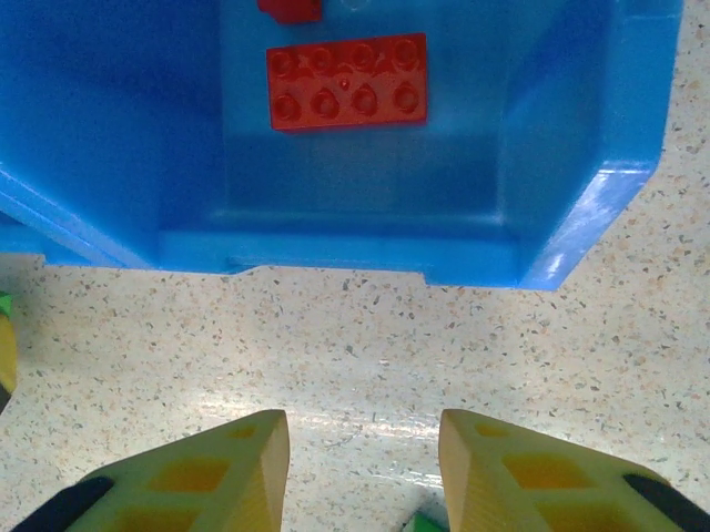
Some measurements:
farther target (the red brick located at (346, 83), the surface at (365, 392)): the surface at (365, 392)
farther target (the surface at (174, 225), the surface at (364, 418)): the surface at (364, 418)
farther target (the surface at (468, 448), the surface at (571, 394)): the surface at (571, 394)
